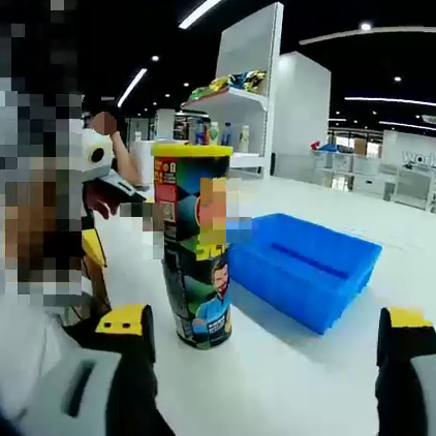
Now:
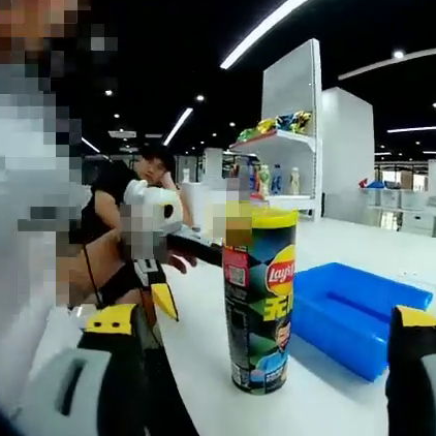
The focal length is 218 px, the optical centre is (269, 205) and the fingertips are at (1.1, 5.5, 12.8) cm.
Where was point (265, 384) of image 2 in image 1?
[209, 337]
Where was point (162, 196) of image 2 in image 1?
[96, 139]
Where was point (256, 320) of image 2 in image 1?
[189, 260]
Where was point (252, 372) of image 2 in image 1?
[193, 322]
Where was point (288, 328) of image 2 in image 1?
[226, 270]
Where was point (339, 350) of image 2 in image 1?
[287, 302]
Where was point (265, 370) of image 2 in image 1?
[205, 319]
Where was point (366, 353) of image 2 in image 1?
[316, 307]
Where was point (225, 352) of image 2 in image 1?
[165, 302]
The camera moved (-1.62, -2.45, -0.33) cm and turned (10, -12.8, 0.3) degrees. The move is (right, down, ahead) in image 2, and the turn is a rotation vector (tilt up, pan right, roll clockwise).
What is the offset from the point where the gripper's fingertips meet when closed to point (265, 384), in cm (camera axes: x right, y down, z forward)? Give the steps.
In image 1: (209, 337)
Lens distortion: too large to triangulate
Estimated depth ~ 17.4 cm
Right of the camera ~ -0.5 cm
Down from the camera ~ 19.1 cm
Offset = (right, down, depth) - fingertips = (-0.5, 19.1, 17.4) - (1.1, 5.5, 12.8) = (-1.6, 13.6, 4.6) cm
Between the fingers? no
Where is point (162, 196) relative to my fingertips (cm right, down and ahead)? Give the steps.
In image 1: (96, 139)
Lens distortion: too large to triangulate
Estimated depth ~ 27.9 cm
Right of the camera ~ -15.0 cm
Down from the camera ~ -1.2 cm
Offset = (right, down, depth) - fingertips = (-15.0, -1.2, 27.9) - (1.1, 5.5, 12.8) = (-16.1, -6.7, 15.1) cm
Between the fingers? no
